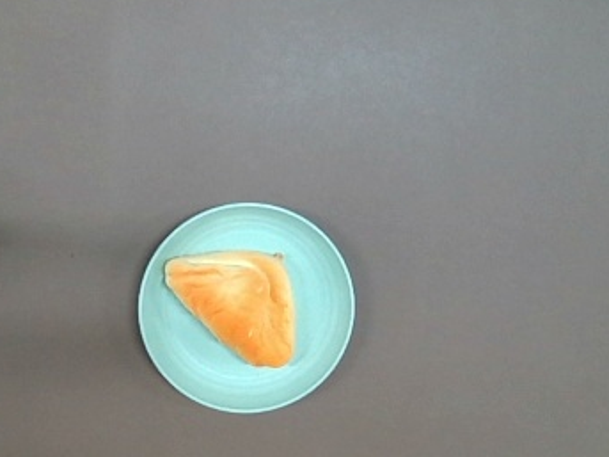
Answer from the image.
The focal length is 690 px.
the point at <244, 381> distance to camera = 25.4 inches
the point at <34, 16> camera distance = 23.2 inches
the point at <205, 11> camera distance = 24.0 inches
the point at <71, 319> depth (from camera) = 24.7 inches
the point at <466, 271> depth (from camera) = 26.6 inches
